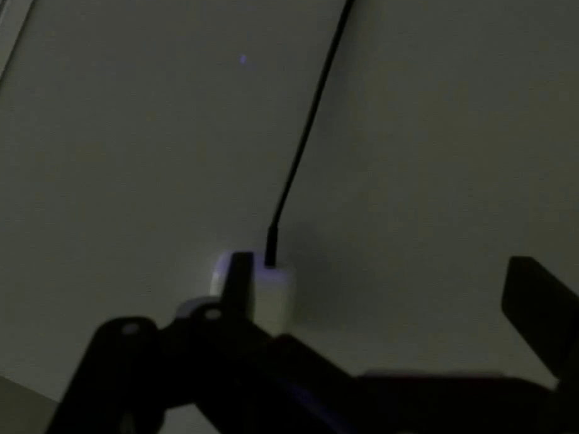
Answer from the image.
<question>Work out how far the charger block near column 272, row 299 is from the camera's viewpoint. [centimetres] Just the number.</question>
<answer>27.1</answer>
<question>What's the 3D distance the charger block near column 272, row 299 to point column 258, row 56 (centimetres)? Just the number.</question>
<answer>13.5</answer>
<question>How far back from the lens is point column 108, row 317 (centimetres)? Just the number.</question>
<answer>28.2</answer>
